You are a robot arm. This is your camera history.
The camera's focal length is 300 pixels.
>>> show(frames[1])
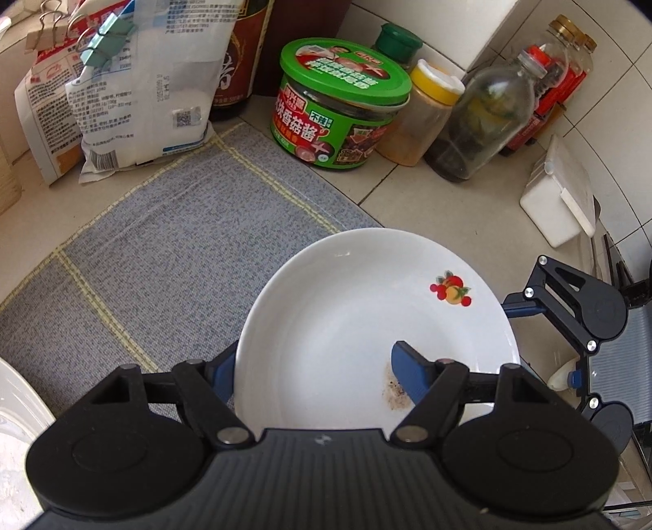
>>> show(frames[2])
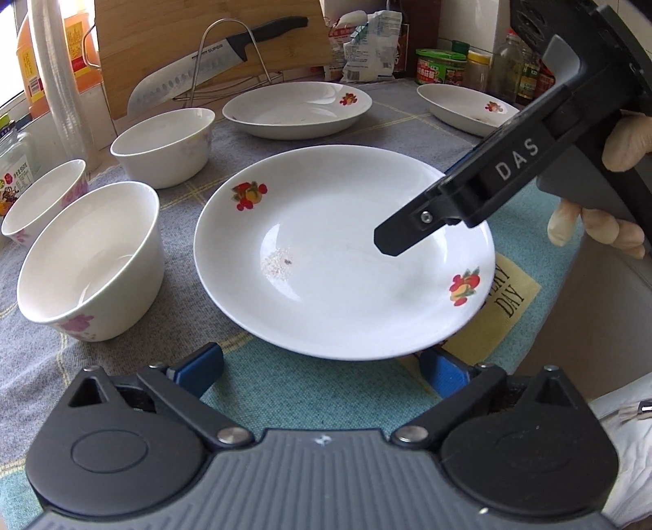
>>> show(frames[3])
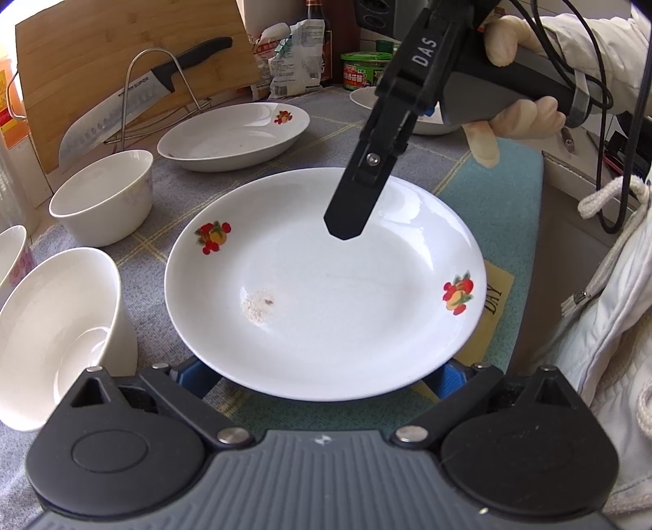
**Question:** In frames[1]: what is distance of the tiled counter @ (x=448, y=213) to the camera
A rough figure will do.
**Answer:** 0.27 meters.

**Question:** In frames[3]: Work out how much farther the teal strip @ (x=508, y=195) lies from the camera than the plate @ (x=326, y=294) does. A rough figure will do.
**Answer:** 0.10 meters.

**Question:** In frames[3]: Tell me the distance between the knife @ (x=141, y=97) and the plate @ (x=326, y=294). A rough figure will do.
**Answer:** 0.36 meters.

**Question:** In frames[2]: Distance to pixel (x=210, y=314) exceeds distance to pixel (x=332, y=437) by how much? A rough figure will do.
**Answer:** 0.11 meters.

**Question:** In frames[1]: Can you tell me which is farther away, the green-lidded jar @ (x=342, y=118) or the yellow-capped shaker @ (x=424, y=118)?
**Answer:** The yellow-capped shaker.

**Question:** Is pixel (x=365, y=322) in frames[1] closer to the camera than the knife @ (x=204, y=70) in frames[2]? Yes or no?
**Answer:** Yes.

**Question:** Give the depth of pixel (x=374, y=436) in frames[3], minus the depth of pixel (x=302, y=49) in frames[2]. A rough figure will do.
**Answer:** -0.32 meters.

